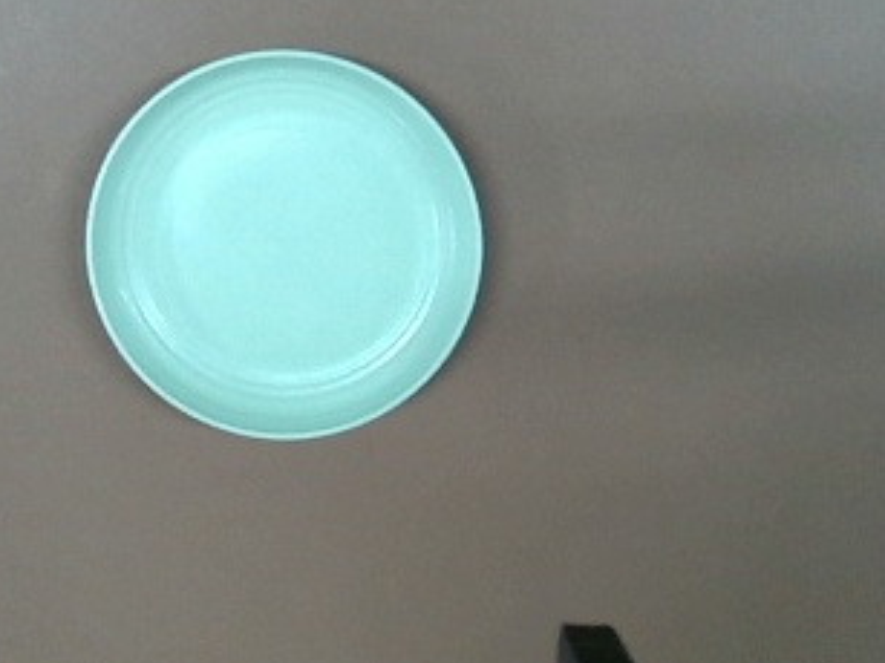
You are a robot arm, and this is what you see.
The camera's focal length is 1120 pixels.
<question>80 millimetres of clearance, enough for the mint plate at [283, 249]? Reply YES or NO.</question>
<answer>NO.</answer>
